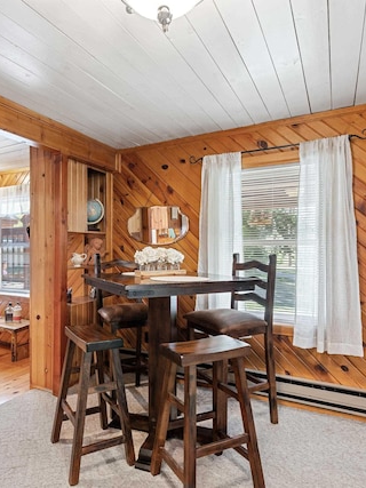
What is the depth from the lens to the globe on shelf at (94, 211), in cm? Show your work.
Opposite edges: (95, 198), (95, 224)
True span parallel to the image plane ≈ 28.1 cm
Span in the image = 224 - 198 = 26 px
Focal length ≈ 340 px
Distance from the camera = focal length · true span / span in the image = 340 · 28.1 / 26 = 367.5 cm
